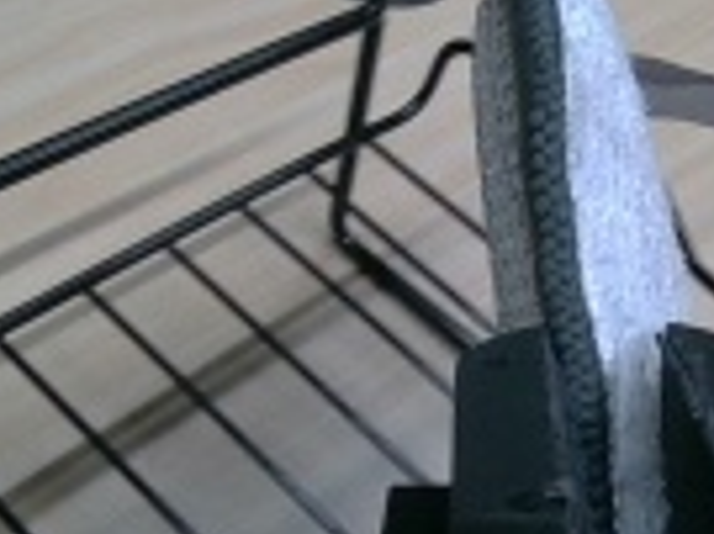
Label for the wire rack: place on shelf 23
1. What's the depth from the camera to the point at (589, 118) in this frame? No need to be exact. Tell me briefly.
About 0.14 m from the camera.
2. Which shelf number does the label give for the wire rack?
The label says the wire rack goes on shelf 23.
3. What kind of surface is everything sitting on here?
A pale, wood-look surface
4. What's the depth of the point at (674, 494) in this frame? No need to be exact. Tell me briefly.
About 0.09 m.
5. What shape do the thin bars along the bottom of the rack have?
They are thin, straight rods running roughly parallel to one another.
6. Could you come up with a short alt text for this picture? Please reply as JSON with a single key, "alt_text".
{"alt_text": "Close-up of a fuzzy pale grey item with a dark braided edge at a black gripper, beside a black wire rack"}
